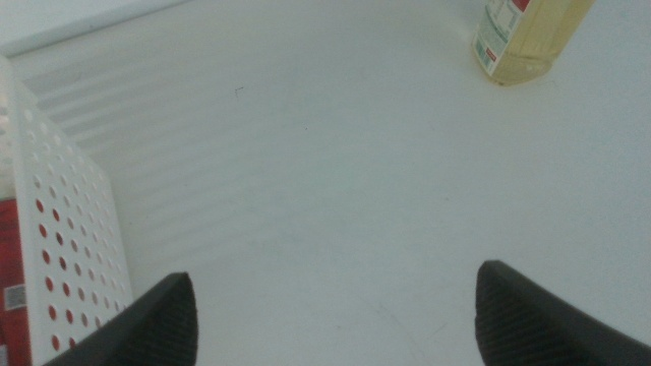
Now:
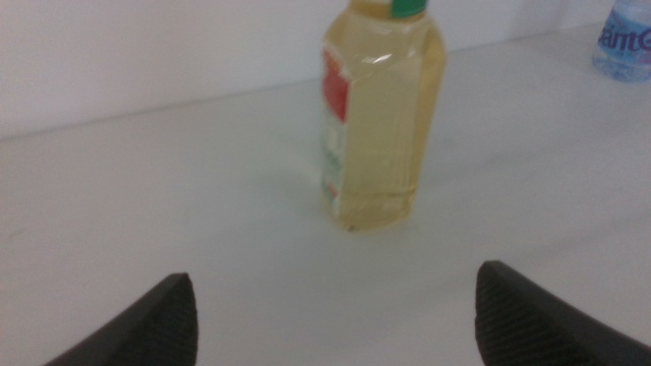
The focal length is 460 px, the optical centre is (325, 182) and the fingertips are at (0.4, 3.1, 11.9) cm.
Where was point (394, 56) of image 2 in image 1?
out of view
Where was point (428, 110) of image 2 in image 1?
out of view
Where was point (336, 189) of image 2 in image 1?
[496, 54]
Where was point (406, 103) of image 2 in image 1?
out of view
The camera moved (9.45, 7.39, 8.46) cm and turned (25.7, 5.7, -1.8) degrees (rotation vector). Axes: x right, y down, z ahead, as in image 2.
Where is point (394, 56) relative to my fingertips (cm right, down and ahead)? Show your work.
Match in image 1: out of view, so can't triangulate
Estimated depth ≈ 24.8 cm
Right of the camera = (x - centre x) · depth / focal length = (394 - 325) · 24.8 / 460 = 3.7 cm
Down from the camera = (y - centre y) · depth / focal length = (56 - 182) · 24.8 / 460 = -6.8 cm
From the fingertips = (right, down, depth) - fingertips = (3.7, -6.8, 24.8) - (0.4, 3.1, 11.9) = (3.3, -9.9, 12.9) cm
Between the fingers? no
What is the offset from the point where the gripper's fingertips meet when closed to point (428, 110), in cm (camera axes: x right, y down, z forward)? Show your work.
Match in image 1: out of view, so can't triangulate
Estimated depth ≈ 28.9 cm
Right of the camera = (x - centre x) · depth / focal length = (428 - 325) · 28.9 / 460 = 6.5 cm
Down from the camera = (y - centre y) · depth / focal length = (110 - 182) · 28.9 / 460 = -4.5 cm
From the fingertips = (right, down, depth) - fingertips = (6.5, -4.5, 28.9) - (0.4, 3.1, 11.9) = (6.1, -7.6, 17.0) cm
Between the fingers? no
